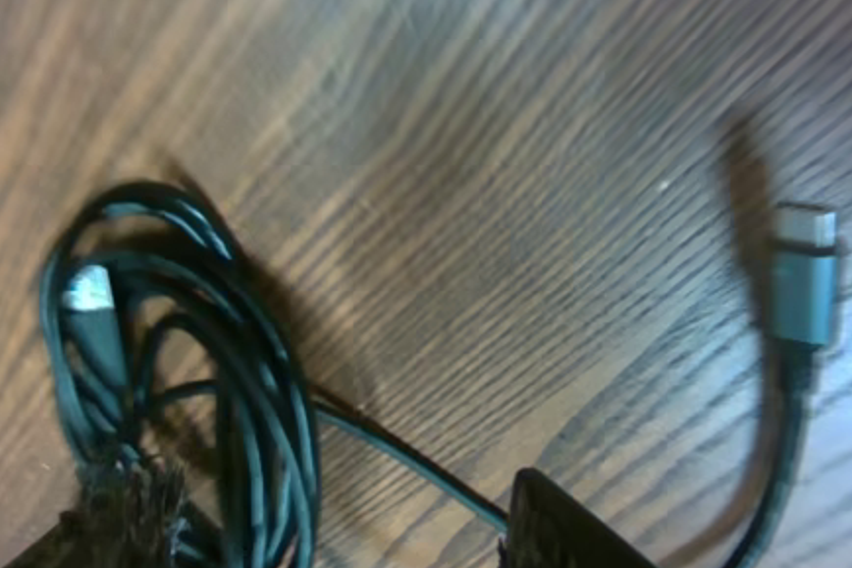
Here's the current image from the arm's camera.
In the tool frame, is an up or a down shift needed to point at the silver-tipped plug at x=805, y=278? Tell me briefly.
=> It's up in the gripper's frame.
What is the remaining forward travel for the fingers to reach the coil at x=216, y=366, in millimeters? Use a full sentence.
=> Projected onto the approach axis, the distance from the fingertips to the coil at x=216, y=366 comes to 71 millimeters.
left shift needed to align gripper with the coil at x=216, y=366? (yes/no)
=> Yes
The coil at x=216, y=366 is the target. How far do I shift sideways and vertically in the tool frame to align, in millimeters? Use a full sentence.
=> It's 35 millimeters to the left and 24 millimeters down in the gripper's frame.
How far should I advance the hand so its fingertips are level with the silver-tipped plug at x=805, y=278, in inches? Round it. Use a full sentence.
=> The fingertips would draw even with the silver-tipped plug at x=805, y=278 after a forward move of 1 inch.
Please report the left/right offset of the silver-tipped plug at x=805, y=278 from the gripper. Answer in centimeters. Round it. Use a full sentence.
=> The arm's lateral step to align the jaws with the silver-tipped plug at x=805, y=278 is 8 centimeters to the right.
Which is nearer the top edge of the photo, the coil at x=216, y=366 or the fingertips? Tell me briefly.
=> The coil at x=216, y=366 is nearer the top of the photo than the fingertips.
